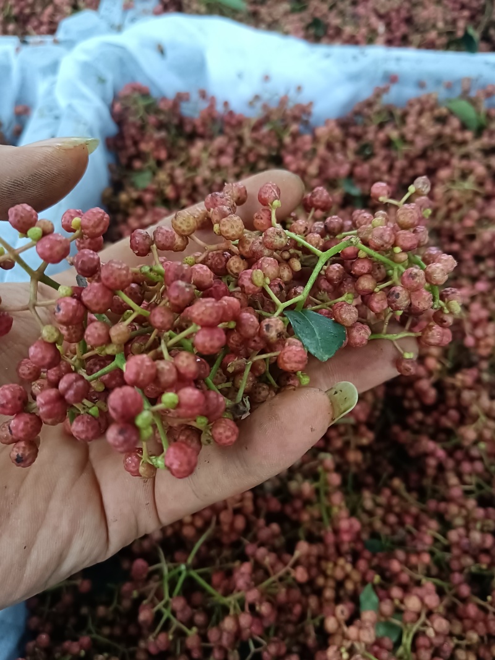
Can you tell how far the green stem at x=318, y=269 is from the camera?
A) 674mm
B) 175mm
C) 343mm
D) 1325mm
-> B
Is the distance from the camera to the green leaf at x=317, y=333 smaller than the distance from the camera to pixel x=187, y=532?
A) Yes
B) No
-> A
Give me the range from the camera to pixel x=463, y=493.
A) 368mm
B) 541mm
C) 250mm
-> C
